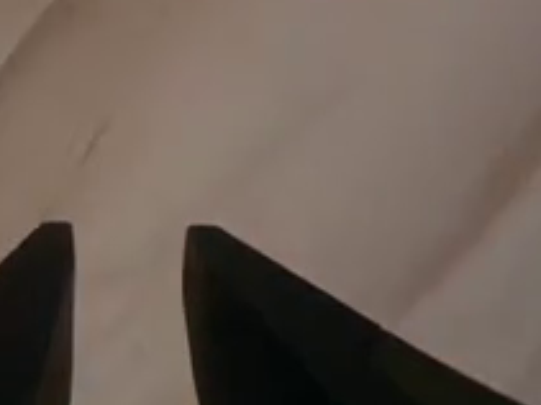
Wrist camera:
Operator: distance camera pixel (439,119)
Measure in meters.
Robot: about 0.243 meters
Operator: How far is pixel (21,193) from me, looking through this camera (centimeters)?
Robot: about 21.1 centimeters
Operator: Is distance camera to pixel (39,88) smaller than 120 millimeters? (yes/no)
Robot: no
